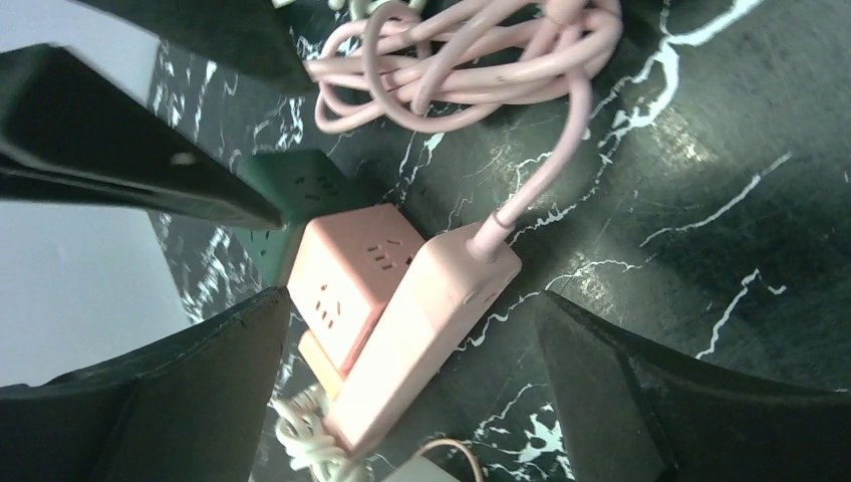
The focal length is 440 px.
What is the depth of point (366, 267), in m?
0.207
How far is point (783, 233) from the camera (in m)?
0.139
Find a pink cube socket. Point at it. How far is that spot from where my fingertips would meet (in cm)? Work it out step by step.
Where the fingertips would meet: pixel (410, 296), depth ≈ 14.9 cm
Pink cube socket: pixel (361, 267), depth ≈ 20.6 cm
Forward = object depth - fingertip depth = 20.6 - 14.9 = 5.7 cm
Right of the fingertips ≈ -2.4 cm
Down from the fingertips ≈ -0.7 cm
Straight-line distance = √(forward² + right² + down²) = √(5.7² + (-2.4)² + (-0.7)²) = 6.2 cm
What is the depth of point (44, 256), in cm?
51.9
